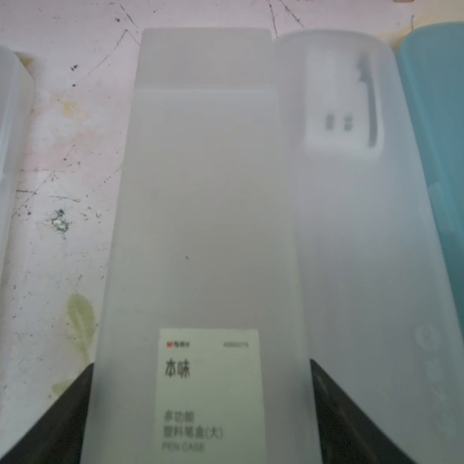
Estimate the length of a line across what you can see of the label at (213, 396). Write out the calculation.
Real span ≈ 3.1 cm
Opposite edges: (156, 396), (262, 396)
Span in pixels = 262 − 156 = 106 px
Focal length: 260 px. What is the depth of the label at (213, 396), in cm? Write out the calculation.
Distance from the camera = focal length × real span / span in pixels = 260 × 3.1 / 106 = 7.6 cm
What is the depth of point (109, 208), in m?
0.148
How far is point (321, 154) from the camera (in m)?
0.154
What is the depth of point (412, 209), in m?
0.143
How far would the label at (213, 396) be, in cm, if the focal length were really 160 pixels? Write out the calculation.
Distance from the camera = focal length × real span / span in pixels = 160 × 3.1 / 106 = 4.7 cm
